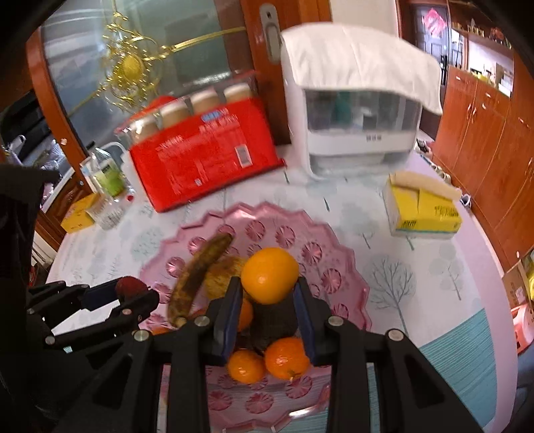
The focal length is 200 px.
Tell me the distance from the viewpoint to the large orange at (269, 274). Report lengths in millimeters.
108 mm

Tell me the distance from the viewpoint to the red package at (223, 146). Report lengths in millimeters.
358 mm

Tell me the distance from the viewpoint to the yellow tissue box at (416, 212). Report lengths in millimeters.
248 mm

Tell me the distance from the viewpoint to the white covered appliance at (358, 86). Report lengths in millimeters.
208 mm

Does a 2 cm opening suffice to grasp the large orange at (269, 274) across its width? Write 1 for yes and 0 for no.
0

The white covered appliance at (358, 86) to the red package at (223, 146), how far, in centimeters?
26.0 cm

